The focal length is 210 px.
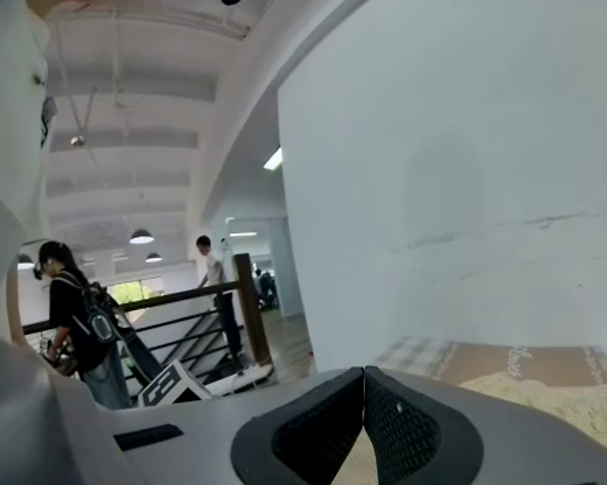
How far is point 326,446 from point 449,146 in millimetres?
599

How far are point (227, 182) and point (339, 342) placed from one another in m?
2.31

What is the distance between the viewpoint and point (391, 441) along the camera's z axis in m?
0.06

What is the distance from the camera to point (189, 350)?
8.076 ft

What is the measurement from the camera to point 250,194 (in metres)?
4.41

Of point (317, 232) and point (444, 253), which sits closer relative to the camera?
point (444, 253)

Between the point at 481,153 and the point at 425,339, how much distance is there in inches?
20.46

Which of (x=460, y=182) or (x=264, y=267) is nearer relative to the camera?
(x=460, y=182)

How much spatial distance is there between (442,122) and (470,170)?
0.516ft

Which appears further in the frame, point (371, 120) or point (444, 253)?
point (371, 120)

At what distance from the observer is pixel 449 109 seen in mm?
407

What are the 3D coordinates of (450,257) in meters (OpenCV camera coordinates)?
(0.360, 0.031, 0.426)

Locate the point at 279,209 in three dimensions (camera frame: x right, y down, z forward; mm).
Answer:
(-511, -692, 4497)

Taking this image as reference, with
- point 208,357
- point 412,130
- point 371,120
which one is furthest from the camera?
point 208,357

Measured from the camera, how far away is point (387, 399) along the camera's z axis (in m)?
0.07

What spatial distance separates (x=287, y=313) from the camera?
4.75 m

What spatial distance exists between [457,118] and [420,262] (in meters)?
0.40

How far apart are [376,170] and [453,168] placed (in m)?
0.25

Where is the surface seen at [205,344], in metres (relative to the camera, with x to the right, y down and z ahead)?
(-1.363, 1.305, 2.575)

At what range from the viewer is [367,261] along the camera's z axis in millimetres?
665

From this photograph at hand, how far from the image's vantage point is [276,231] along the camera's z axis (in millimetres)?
4815

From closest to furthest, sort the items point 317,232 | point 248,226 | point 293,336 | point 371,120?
point 371,120, point 317,232, point 293,336, point 248,226

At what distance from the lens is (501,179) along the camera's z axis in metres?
0.32
